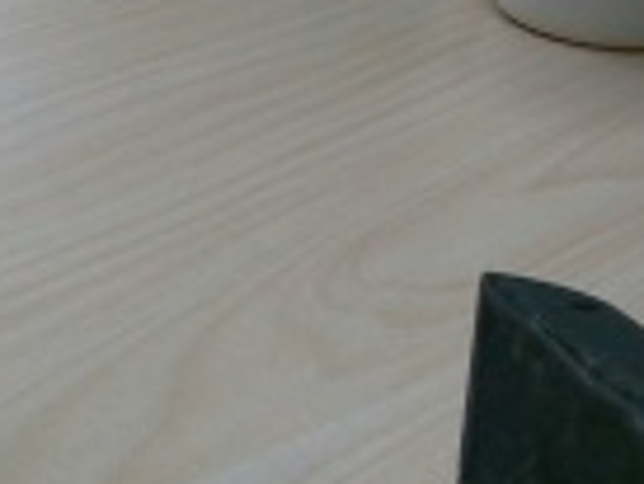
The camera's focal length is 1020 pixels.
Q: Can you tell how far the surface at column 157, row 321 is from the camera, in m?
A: It's roughly 0.209 m from the lens.
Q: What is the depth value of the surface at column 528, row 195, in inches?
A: 10.9 in, roughly.
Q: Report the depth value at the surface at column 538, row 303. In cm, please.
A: Approximately 9.9 cm.
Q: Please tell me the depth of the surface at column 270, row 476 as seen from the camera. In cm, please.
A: Depth: 17.7 cm.
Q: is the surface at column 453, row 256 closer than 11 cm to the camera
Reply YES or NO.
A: NO.
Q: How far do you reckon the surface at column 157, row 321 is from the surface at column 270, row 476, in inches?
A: ~1.8 in
